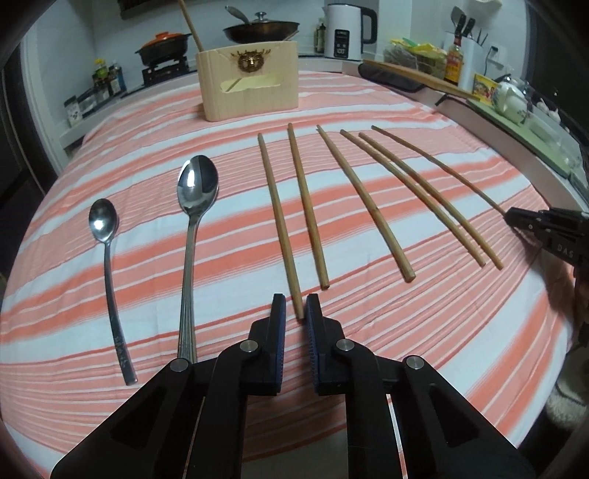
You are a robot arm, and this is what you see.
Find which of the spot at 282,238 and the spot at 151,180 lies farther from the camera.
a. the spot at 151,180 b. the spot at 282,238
a
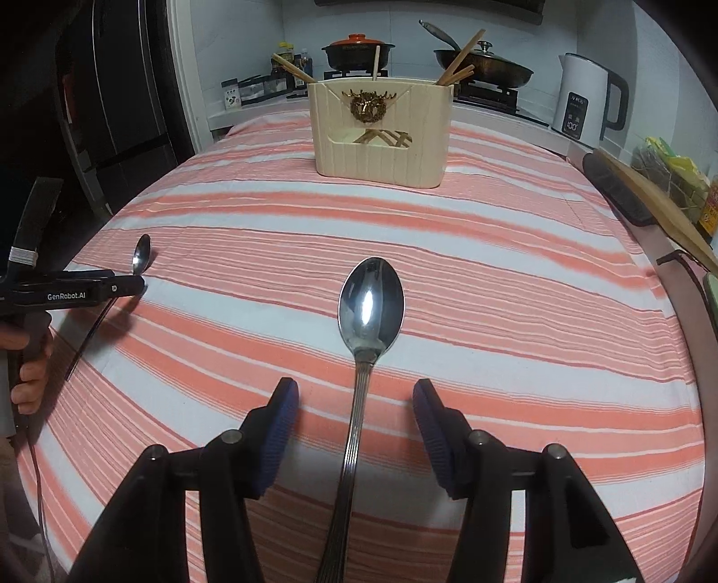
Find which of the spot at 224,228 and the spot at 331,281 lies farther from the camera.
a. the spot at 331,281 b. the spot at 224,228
b
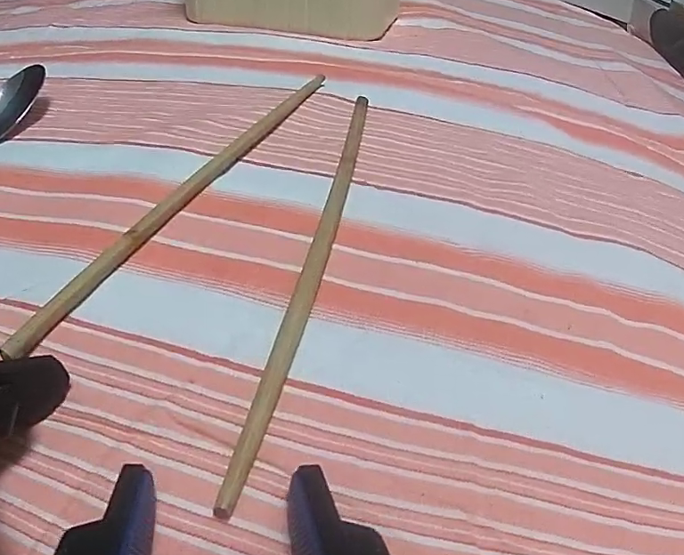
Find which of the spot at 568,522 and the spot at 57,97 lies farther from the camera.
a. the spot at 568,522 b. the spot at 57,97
b
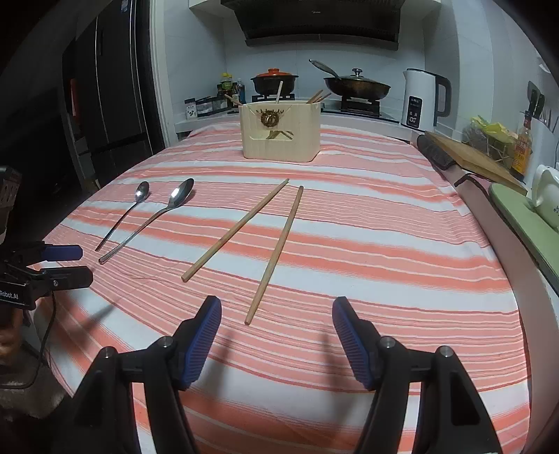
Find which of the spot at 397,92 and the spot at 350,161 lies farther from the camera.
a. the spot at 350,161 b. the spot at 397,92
b
